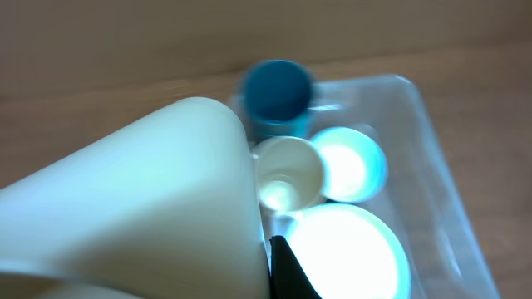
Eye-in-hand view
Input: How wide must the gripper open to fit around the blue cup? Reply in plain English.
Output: 0.087 metres
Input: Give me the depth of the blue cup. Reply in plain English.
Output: I'd estimate 0.360 metres.
